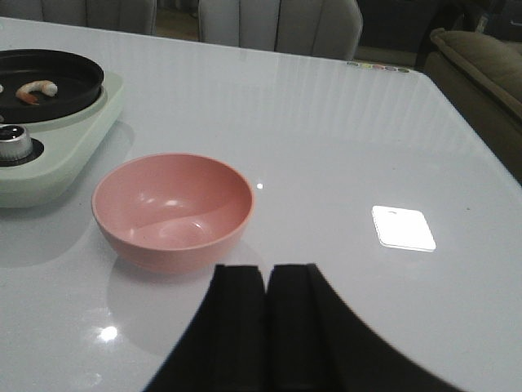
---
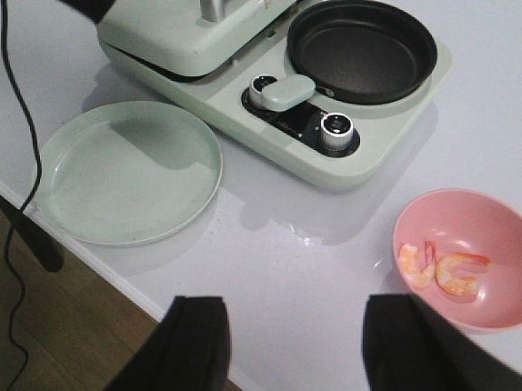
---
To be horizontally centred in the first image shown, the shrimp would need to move right.
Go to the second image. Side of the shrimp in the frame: right.
